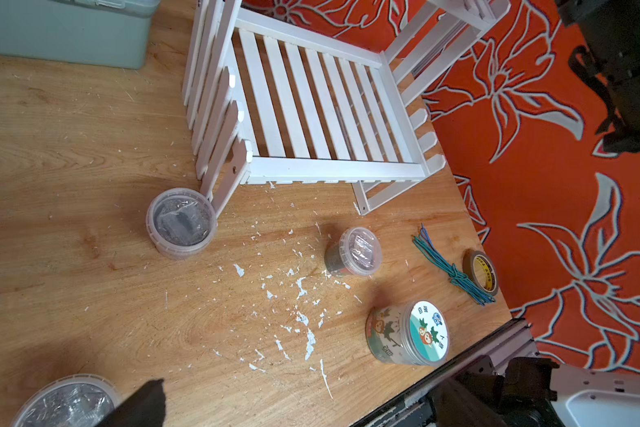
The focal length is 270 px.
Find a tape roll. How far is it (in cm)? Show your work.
Pixel: (477, 264)
Edges: (466, 252), (498, 291)
Span in pixels = √((498 - 466)² + (291 - 252)²) = 50 px
Actual span ≈ 10.9 cm
Distance from the camera = focal length · actual span / span in pixels = 270 · 10.9 / 50 = 58.9 cm
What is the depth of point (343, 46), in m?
0.411
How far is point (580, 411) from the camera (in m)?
0.369
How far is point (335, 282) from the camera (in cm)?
44.1
